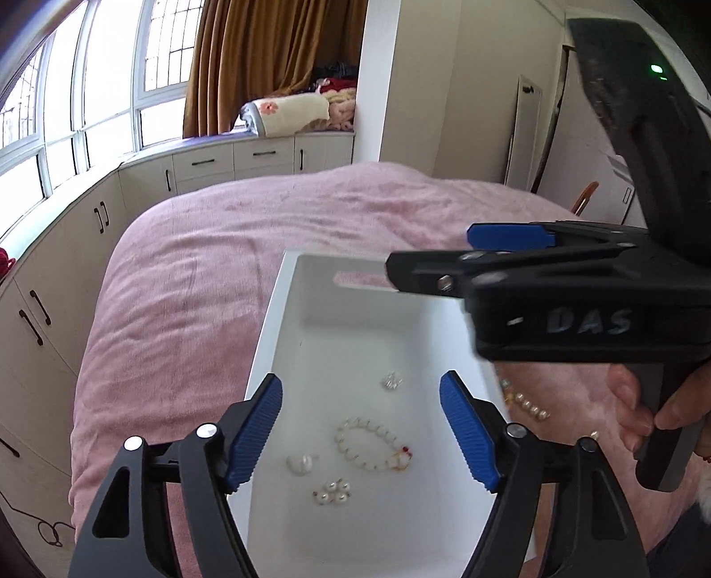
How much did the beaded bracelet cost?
Can't tell from the photo.
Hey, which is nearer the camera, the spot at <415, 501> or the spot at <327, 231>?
The spot at <415, 501>
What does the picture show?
A gripper with blue pads is held over a white tray of small jewelry-like items on a pink-covered bed, with white cabinets and windows behind.
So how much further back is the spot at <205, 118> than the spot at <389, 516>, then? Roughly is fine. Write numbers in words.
One hundred twenty centimetres
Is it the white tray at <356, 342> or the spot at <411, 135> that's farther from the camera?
The spot at <411, 135>
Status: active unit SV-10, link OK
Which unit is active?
SV-10
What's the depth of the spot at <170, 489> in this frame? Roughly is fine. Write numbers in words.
Fifteen centimetres
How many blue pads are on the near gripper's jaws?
Two
